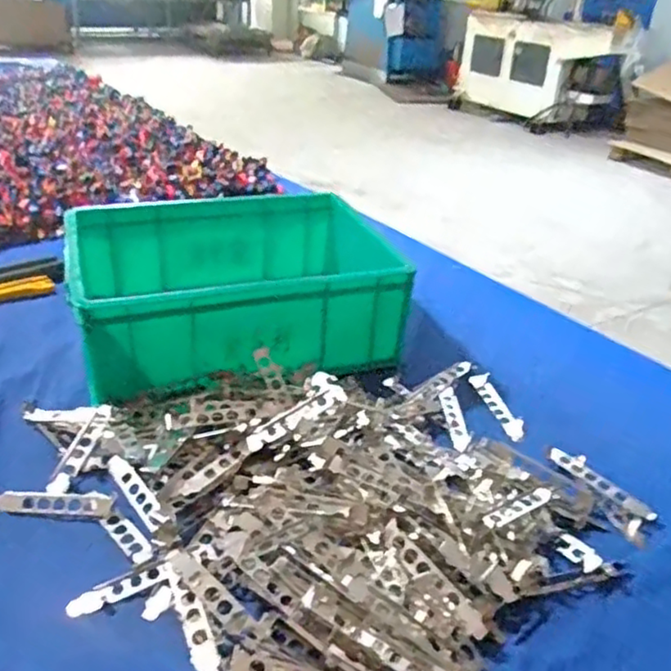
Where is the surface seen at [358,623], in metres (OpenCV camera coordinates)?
(0.018, 0.225, 0.510)

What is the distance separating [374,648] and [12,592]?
1.015ft

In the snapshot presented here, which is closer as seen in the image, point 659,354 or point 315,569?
point 315,569

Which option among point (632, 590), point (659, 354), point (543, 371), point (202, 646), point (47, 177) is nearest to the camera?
point (202, 646)

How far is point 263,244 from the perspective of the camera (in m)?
1.048

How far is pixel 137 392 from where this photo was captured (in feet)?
2.533

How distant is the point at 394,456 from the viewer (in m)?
0.672

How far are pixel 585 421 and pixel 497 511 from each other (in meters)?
0.246

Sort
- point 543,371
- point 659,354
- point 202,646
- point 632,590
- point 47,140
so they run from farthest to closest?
point 659,354
point 47,140
point 543,371
point 632,590
point 202,646

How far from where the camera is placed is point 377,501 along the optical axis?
606 millimetres

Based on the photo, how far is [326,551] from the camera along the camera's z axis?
0.562 metres

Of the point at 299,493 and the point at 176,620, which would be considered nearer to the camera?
the point at 176,620

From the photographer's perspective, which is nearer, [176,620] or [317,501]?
[176,620]

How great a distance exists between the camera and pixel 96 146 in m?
1.741

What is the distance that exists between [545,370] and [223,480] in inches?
18.99

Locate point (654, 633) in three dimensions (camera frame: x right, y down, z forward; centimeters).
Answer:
(26.7, 25.0, 54.6)

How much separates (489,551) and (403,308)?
0.363 m

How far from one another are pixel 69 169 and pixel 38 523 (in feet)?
3.690

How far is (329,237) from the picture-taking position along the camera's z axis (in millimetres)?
1080

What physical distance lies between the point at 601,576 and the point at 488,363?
1.245ft

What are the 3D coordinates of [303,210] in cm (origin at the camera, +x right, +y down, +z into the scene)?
(-5.2, -20.1, 105.1)

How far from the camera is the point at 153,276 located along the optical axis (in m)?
1.003

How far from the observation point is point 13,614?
537 millimetres
